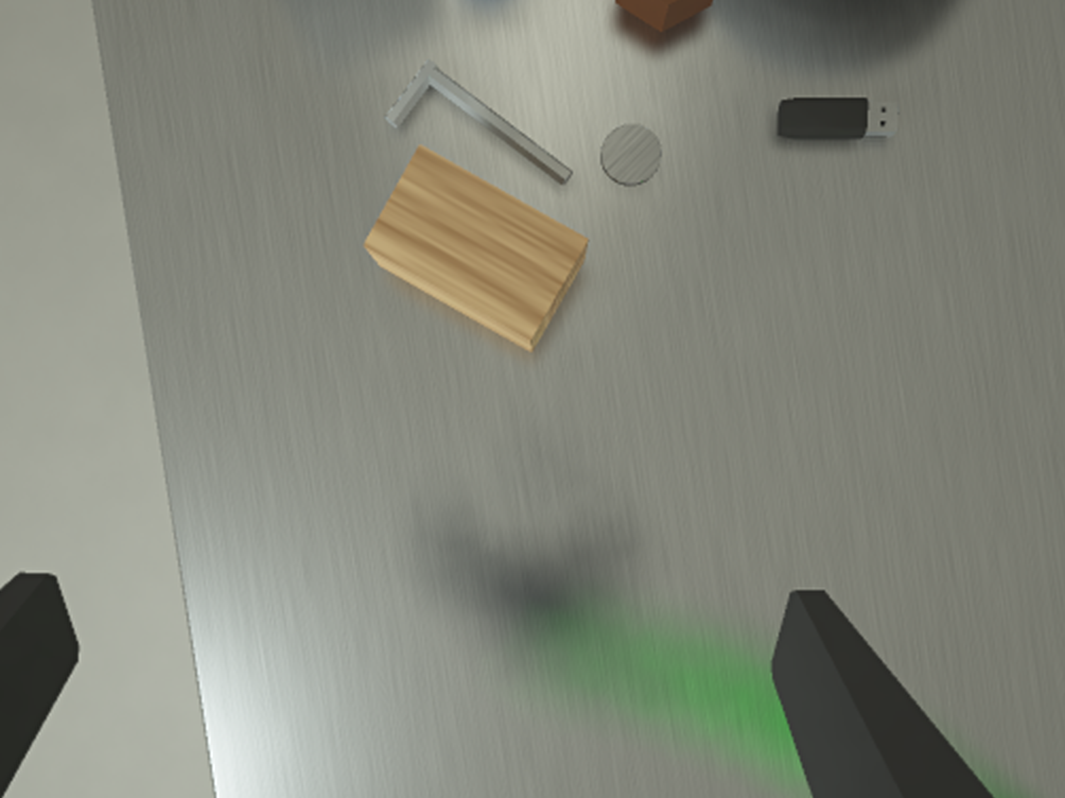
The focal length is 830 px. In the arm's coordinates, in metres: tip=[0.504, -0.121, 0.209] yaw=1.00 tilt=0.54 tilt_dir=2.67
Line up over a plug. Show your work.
Plug: at (836, 117)
Spot straight below the gripper: (499, 523)
Gap right in the picture: about 0.128 m
Gap up in the picture: about 0.163 m
Picture right, in the arm's axes = (cos(yaw), sin(yaw)) = (cos(1.00), sin(1.00)) = (0.540, 0.841)
Picture up, in the arm's axes = (-sin(yaw), cos(yaw)) = (-0.841, 0.540)
Move = gap right * picture right + gap up * picture up = 0.128 * (0.540, 0.841) + 0.163 * (-0.841, 0.540) = (-0.068, 0.196) m
Target = tip + move = (0.504, -0.121) + (-0.068, 0.196) = (0.436, 0.075) m
Length of the move = sqrt((-0.068)^2 + 0.196^2) = 0.207 m
Already lined up (within 0.02 m)? 0.207 >= 0.02, so no
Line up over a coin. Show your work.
Coin: at (631, 153)
Spot straight below the gripper: (499, 523)
Gap right in the picture: about 0.049 m
Gap up in the picture: about 0.151 m
Picture right, in the arm's axes = (cos(yaw), sin(yaw)) = (cos(1.00), sin(1.00)) = (0.540, 0.841)
Picture up, in the arm's axes = (-sin(yaw), cos(yaw)) = (-0.841, 0.540)
Move = gap right * picture right + gap up * picture up = 0.049 * (0.540, 0.841) + 0.151 * (-0.841, 0.540) = (-0.101, 0.123) m
Target = tip + move = (0.504, -0.121) + (-0.101, 0.123) = (0.403, 0.002) m
Length of the move = sqrt((-0.101)^2 + 0.123^2) = 0.159 m
Already lined up (within 0.02 m)? 0.159 >= 0.02, so no
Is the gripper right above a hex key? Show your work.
Hex key: at (478, 113)
Spot straight below the gripper: (499, 523)
Gap right in the picture: about -0.012 m
Gap up in the picture: about 0.166 m
Picture right, in the arm's axes = (cos(yaw), sin(yaw)) = (cos(1.00), sin(1.00)) = (0.540, 0.841)
Picture up, in the arm's axes = (-sin(yaw), cos(yaw)) = (-0.841, 0.540)
Move = gap right * picture right + gap up * picture up = -0.012 * (0.540, 0.841) + 0.166 * (-0.841, 0.540) = (-0.146, 0.080) m
Target = tip + move = (0.504, -0.121) + (-0.146, 0.080) = (0.358, -0.041) m
Length of the move = sqrt((-0.146)^2 + 0.080^2) = 0.166 m
Lined up (within 0.02 m)? 0.166 >= 0.02, so no
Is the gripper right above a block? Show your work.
Block: at (476, 247)
Spot straight below the gripper: (499, 523)
Gap right in the picture: about -0.010 m
Gap up in the picture: about 0.106 m
Picture right, in the arm's axes = (cos(yaw), sin(yaw)) = (cos(1.00), sin(1.00)) = (0.540, 0.841)
Picture up, in the arm's axes = (-sin(yaw), cos(yaw)) = (-0.841, 0.540)
Move = gap right * picture right + gap up * picture up = -0.010 * (0.540, 0.841) + 0.106 * (-0.841, 0.540) = (-0.095, 0.049) m
Target = tip + move = (0.504, -0.121) + (-0.095, 0.049) = (0.409, -0.072) m
Length of the move = sqrt((-0.095)^2 + 0.049^2) = 0.107 m
Lined up (within 0.02 m)? 0.107 >= 0.02, so no
